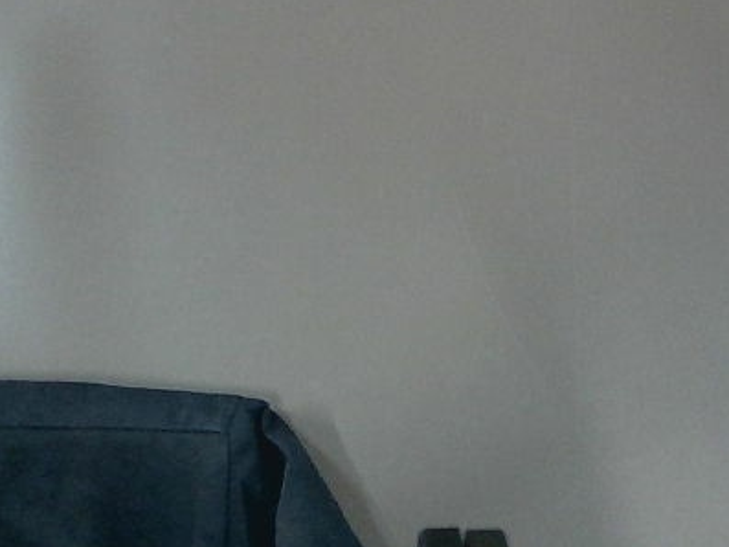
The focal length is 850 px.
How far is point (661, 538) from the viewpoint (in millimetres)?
275

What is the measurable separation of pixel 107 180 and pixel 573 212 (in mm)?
181

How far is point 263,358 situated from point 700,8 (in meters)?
0.216

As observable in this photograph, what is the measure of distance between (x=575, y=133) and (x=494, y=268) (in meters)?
0.063

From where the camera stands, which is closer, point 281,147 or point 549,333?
point 549,333

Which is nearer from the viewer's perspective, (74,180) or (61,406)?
(61,406)

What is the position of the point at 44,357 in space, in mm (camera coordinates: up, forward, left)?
(-30, 310, 115)

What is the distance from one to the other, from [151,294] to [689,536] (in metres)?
0.205

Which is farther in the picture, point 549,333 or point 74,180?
point 74,180

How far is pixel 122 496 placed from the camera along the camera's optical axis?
0.280 m

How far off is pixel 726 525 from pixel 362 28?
9.04 inches

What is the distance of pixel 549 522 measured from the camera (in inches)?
10.90

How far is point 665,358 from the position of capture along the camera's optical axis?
0.291 meters

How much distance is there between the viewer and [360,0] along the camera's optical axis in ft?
1.147

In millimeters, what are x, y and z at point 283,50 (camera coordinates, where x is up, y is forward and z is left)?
(91, 348, 33)

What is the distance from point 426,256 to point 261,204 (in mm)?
68

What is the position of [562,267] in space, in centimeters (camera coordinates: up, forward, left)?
(0.2, 30.3, -7.1)

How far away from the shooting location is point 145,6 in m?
0.364

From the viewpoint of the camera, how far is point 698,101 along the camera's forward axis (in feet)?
1.039

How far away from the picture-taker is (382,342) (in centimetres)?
29.8

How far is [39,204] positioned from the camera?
0.338 metres
